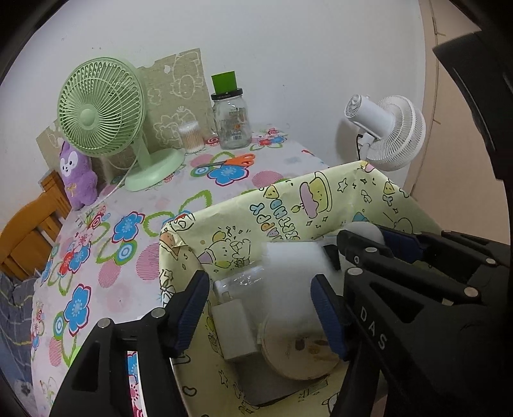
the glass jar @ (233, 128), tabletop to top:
12.9 cm
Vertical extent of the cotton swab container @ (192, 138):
7.3 cm
